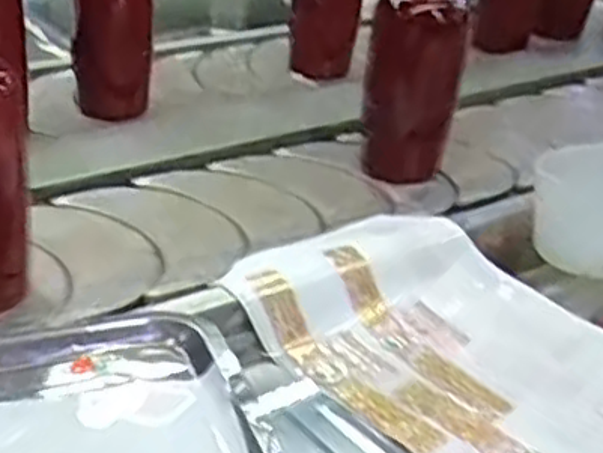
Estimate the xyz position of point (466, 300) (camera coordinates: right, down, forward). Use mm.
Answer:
(123, 55, 675)

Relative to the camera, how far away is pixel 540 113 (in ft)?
3.35

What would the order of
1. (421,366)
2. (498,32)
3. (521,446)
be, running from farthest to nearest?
(498,32) → (421,366) → (521,446)

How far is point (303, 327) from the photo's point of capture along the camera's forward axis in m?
0.64

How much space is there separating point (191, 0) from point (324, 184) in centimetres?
89.6

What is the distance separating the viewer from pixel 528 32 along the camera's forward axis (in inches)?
55.20

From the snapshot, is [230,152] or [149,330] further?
[230,152]

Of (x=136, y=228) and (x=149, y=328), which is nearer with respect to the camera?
(x=149, y=328)

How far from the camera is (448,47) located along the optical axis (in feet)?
2.69

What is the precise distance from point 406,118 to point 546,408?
362 millimetres

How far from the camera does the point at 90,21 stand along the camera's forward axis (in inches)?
35.56

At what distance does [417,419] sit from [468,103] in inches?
24.62

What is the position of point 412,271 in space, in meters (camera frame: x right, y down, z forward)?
(0.085, 0.035, 0.694)

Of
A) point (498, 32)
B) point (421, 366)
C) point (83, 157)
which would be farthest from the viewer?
point (498, 32)

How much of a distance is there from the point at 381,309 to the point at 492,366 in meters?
0.09

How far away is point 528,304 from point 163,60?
58.9cm

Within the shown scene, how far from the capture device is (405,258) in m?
0.70

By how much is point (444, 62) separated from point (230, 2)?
861 mm

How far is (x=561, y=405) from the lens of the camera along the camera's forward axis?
588 mm

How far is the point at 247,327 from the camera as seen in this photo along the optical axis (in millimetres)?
623

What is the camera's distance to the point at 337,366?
1.996 ft

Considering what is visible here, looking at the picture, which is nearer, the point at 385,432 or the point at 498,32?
the point at 385,432

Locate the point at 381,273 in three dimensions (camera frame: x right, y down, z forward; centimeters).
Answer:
(6.1, 3.6, 69.2)
